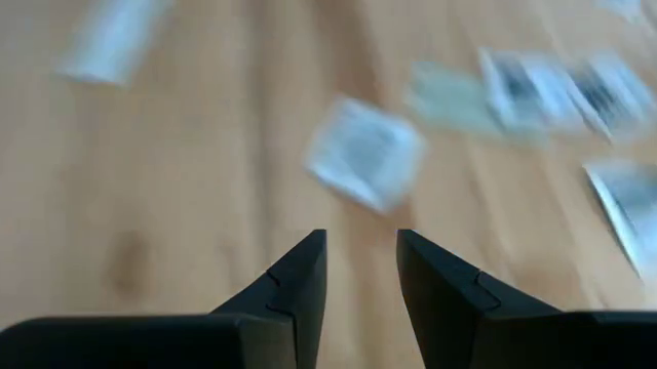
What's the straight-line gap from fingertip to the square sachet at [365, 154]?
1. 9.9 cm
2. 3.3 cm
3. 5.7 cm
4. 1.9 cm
1. 9.9 cm
